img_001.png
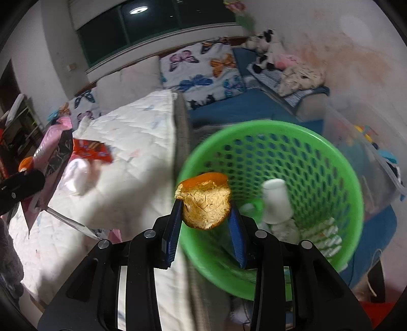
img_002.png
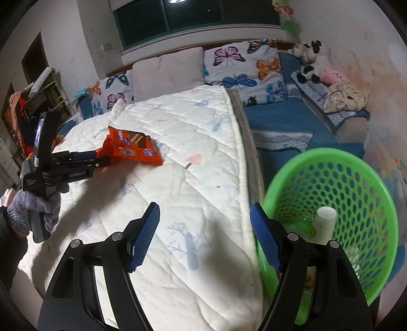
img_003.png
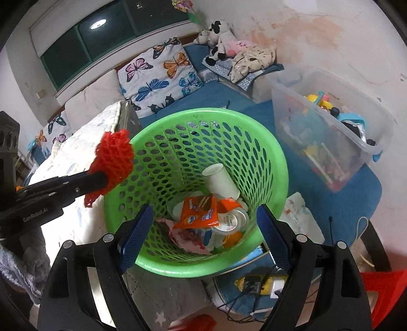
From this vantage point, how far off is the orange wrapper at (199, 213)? 0.283 m
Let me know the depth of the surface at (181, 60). 0.987 m
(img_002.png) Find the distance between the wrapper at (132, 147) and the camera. 0.247 m
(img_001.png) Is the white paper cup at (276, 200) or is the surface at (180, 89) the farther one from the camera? the surface at (180, 89)
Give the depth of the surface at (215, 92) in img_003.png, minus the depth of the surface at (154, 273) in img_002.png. 0.869 m
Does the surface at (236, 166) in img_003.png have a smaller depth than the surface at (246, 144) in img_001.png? nope
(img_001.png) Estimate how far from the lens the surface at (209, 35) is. 1.399 m
